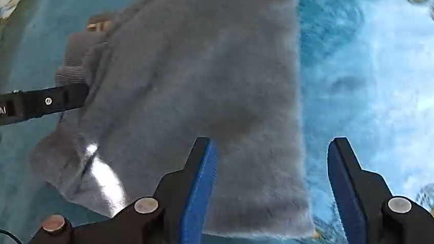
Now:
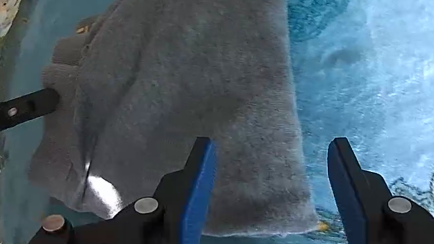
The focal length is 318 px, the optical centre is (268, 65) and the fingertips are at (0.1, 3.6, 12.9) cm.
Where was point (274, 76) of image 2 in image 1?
[283, 96]
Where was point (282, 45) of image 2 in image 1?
[293, 67]
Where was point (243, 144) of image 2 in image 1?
[252, 156]
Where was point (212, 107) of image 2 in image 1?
[224, 120]
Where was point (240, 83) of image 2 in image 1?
[251, 99]
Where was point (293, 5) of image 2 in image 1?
[305, 31]
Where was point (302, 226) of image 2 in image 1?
[300, 232]
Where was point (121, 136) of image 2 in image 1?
[131, 139]
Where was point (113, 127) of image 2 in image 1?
[123, 129]
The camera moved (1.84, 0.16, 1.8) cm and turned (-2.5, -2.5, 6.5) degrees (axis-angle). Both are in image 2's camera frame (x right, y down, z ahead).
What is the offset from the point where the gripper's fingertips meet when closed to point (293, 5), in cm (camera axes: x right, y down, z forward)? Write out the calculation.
In image 1: (305, 31)
Lens distortion: small
Corrected for the turn = (305, 31) rotated by (2.5, 2.5, -6.5) degrees = (314, 12)
Parallax in x = 314 - 293 = 21 px
Pixels from centre = 314 - 268 = 46 px
Depth = (focal length * move right - pixels from centre * move ahead) / parallax = (318 * 1.84 - 46 * 1.8) / 21 = (585.12 - 82.8) / 21 = 502.32 / 21 = 23.9 cm
Right of the camera = (x - centre x) * depth / focal length = (293 - 268) * 23.9 / 318 = 1.9 cm
Down from the camera = (y - centre y) * depth / focal length = (5 - 65) * 23.9 / 318 = -4.5 cm
Offset = (right, down, depth) - fingertips = (1.9, -4.5, 23.9) - (0.1, 3.6, 12.9) = (1.8, -8.1, 11.0) cm
Between the fingers? no
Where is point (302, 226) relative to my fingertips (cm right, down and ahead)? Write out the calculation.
In image 1: (300, 232)
Lens distortion: too large to triangulate
Estimated depth ~ 13.8 cm
Right of the camera ~ 1.6 cm
Down from the camera ~ 7.7 cm
Offset = (right, down, depth) - fingertips = (1.6, 7.7, 13.8) - (0.1, 3.6, 12.9) = (1.5, 4.1, 0.9) cm
Between the fingers? no
